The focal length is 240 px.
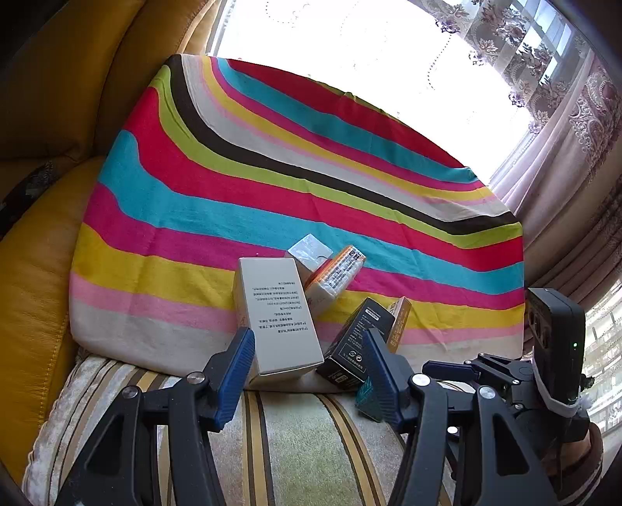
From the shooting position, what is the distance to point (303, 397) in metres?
0.178

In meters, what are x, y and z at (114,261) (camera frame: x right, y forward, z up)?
(-0.189, 0.180, 0.008)

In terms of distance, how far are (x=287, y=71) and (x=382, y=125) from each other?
0.279 meters

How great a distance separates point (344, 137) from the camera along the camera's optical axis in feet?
1.719

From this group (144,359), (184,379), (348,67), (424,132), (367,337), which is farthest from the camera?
(424,132)

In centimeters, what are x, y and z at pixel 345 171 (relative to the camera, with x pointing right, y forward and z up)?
(8.1, 46.9, 20.4)

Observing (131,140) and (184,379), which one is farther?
(131,140)

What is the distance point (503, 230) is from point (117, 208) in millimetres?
755

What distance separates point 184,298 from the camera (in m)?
0.197

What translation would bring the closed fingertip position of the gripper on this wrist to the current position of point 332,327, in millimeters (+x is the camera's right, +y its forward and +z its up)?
(26, 109, -25)

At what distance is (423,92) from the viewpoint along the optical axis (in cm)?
46.0

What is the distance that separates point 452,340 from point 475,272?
25.7cm

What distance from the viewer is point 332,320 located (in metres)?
0.245

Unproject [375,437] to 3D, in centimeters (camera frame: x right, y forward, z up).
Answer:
(4.9, 13.5, -11.9)

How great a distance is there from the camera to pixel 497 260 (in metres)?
0.461

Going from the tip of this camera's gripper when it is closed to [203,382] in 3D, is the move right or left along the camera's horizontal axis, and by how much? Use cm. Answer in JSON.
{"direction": "left", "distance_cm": 3.7}

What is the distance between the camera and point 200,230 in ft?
0.812

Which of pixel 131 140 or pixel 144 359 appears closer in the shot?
pixel 144 359

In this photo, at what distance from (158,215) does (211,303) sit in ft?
0.417

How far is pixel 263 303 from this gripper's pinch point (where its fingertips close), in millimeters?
52

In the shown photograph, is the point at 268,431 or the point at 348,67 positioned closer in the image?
the point at 268,431

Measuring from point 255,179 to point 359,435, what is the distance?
341 millimetres

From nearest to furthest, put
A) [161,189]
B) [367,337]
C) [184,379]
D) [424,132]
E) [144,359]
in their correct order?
1. [184,379]
2. [367,337]
3. [144,359]
4. [161,189]
5. [424,132]

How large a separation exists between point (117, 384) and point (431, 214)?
2.121 ft

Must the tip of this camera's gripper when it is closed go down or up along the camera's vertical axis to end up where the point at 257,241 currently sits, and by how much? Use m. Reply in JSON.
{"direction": "up", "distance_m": 0.067}

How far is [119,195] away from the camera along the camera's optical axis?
183 mm

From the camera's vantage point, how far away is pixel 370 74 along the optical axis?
45.4 centimetres
